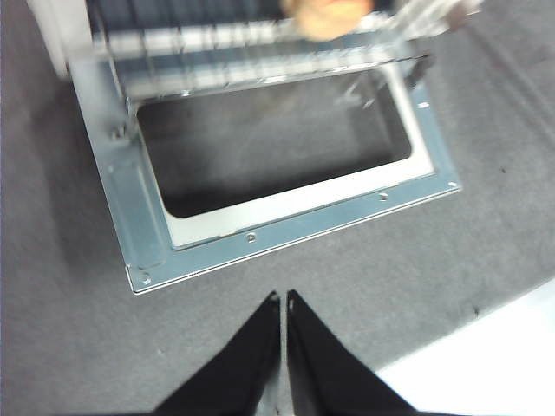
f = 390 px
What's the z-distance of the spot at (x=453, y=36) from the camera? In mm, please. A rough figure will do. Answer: About 462 millimeters
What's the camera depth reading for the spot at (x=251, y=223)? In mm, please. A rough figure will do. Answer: About 288 millimeters
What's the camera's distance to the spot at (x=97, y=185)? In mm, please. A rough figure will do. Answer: About 297 millimeters
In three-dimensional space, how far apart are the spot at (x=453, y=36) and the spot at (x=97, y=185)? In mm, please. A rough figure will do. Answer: About 418 millimeters
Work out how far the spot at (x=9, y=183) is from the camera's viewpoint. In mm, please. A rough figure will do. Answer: About 277 millimeters
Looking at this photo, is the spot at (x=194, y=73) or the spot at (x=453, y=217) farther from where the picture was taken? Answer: The spot at (x=453, y=217)
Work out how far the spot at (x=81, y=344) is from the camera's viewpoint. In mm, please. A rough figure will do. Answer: About 274 millimeters
